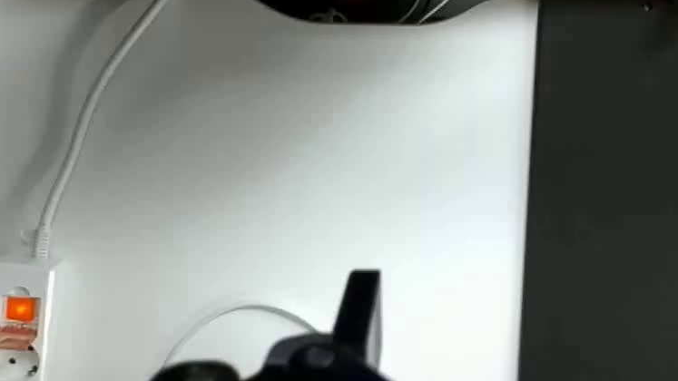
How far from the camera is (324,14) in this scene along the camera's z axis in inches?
25.21

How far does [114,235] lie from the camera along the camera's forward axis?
0.642 meters

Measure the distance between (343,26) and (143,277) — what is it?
29.8 cm

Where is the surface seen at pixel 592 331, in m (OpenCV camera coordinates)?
(0.270, 0.151, 0.677)

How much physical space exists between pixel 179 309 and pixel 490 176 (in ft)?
1.075

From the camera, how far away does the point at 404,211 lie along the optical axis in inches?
25.94

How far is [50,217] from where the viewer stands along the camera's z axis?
62.2 cm

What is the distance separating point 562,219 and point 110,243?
43.7 centimetres

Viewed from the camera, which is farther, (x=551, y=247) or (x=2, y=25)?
(x=551, y=247)

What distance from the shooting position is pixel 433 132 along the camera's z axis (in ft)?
2.149

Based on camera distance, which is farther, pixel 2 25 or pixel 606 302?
pixel 606 302

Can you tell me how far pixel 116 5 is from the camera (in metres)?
0.626

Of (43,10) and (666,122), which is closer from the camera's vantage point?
(43,10)

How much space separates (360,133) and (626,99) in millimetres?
277

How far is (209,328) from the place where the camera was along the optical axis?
0.655 metres

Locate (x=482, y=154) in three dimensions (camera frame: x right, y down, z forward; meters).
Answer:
(0.144, -0.036, 0.660)

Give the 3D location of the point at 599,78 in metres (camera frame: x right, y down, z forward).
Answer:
(0.265, -0.115, 0.655)

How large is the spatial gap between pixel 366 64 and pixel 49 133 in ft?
0.939

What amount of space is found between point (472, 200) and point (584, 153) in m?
0.126

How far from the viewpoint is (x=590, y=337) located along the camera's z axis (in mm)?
677

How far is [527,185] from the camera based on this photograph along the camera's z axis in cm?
66.4
